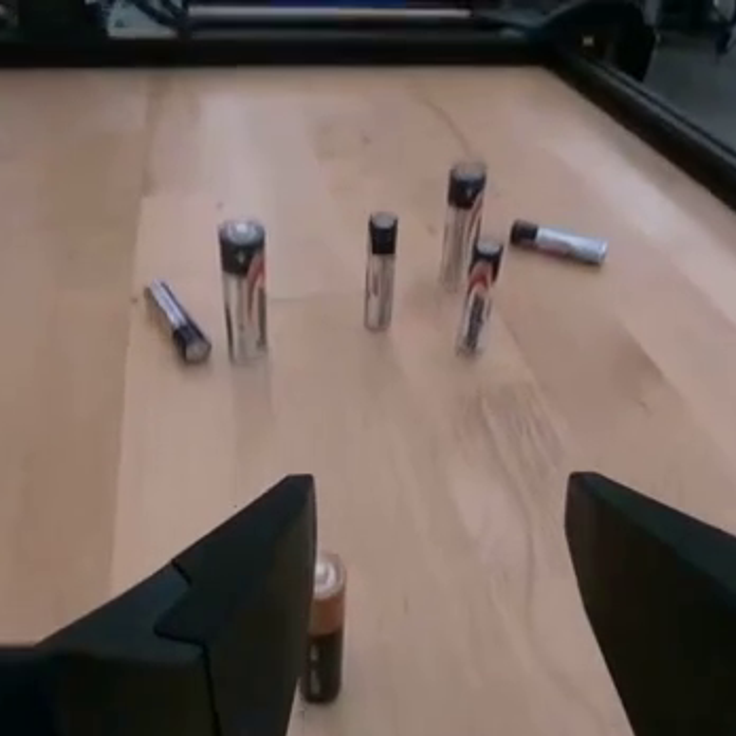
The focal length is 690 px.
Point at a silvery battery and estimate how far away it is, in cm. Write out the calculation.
Pixel: (468, 172)
Edge pixels: (455, 289), (469, 162)
Size in the image = √((469 - 455)² + (289 - 162)²) = 128 px
True size ≈ 5.1 cm
Depth = focal length · true size / size in the image = 690 · 5.1 / 128 = 27.5 cm
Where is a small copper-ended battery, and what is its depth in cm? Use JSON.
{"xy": [322, 675], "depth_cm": 14.2}
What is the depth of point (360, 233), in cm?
31.6
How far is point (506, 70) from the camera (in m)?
0.532
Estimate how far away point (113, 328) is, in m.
0.249
